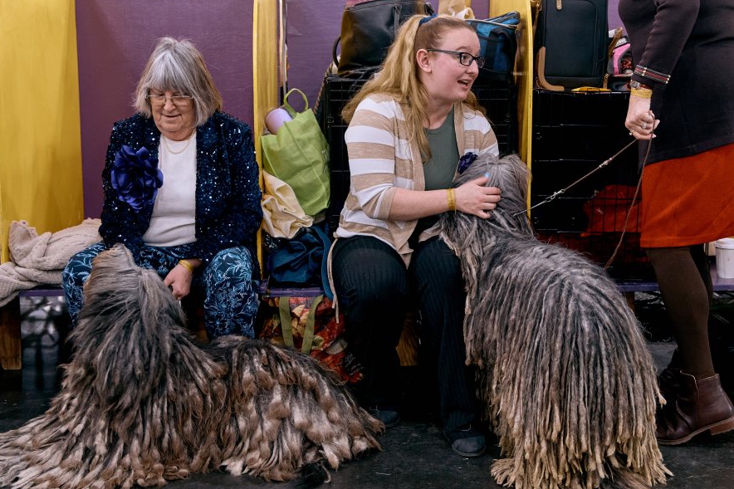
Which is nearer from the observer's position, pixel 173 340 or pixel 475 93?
pixel 173 340

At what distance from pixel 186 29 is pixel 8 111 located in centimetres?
99

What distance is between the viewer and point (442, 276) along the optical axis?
8.46ft

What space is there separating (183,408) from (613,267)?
1.76 m

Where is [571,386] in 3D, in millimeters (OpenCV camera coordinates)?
(544, 378, 2184)

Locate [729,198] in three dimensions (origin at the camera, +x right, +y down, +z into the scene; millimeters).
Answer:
(1092, -138, 2490)

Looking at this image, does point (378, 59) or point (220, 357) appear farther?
point (378, 59)

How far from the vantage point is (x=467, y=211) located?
8.62 ft

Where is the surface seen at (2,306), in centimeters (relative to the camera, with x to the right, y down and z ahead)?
(-138, 24, 306)

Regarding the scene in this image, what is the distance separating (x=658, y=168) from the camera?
2.51 meters

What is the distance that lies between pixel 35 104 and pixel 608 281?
233 centimetres

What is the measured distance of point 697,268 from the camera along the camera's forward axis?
2.67 meters

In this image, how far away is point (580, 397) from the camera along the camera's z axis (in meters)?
2.17

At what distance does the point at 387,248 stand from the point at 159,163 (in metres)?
0.89

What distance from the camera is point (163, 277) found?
2.82m

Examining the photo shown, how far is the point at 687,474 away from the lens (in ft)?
7.90

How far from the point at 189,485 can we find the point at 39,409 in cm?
86

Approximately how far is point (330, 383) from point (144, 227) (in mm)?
906

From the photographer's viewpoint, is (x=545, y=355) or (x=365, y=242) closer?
(x=545, y=355)

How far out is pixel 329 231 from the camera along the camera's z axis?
3172 mm

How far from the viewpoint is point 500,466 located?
94.1 inches
